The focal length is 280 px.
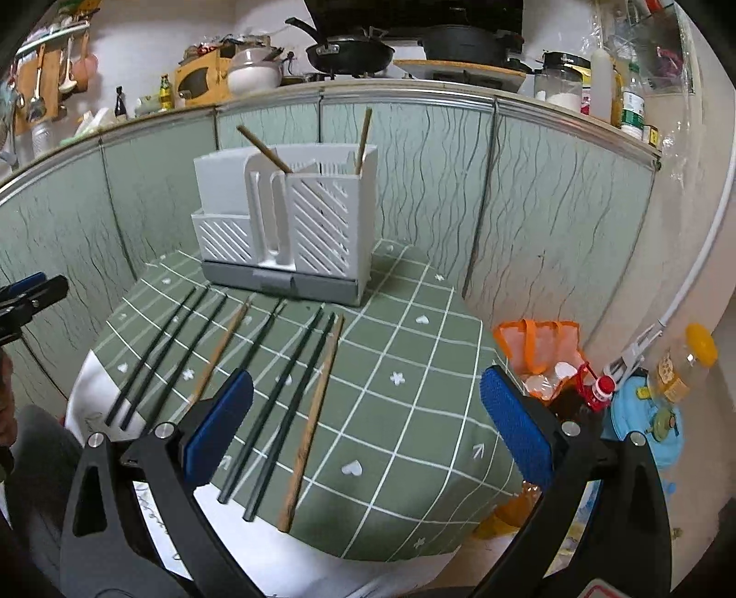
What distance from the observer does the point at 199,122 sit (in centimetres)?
71.3

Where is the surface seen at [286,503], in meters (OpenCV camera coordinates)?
(-0.058, 0.155, 0.162)

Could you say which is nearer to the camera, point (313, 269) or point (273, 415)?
point (273, 415)

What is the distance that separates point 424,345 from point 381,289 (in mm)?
114

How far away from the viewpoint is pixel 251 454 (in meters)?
0.192

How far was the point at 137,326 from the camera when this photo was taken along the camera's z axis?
0.970 ft

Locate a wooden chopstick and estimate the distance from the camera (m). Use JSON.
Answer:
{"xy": [313, 418], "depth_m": 0.223}

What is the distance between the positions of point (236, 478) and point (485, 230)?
677 mm

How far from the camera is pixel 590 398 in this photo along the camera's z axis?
0.384 m

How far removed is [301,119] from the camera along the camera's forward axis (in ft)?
2.195

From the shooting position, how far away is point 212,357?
267 millimetres

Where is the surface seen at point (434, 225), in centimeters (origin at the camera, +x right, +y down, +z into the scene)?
(17.8, -17.5, 69.5)

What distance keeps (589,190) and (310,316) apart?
25.40 inches

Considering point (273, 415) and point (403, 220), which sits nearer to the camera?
point (273, 415)

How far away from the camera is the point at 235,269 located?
34.8cm

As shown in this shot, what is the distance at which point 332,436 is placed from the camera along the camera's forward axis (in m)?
0.213

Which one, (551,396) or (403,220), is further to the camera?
(403,220)

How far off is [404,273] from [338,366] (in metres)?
0.197

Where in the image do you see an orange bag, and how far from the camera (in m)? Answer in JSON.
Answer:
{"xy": [538, 350], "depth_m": 0.562}
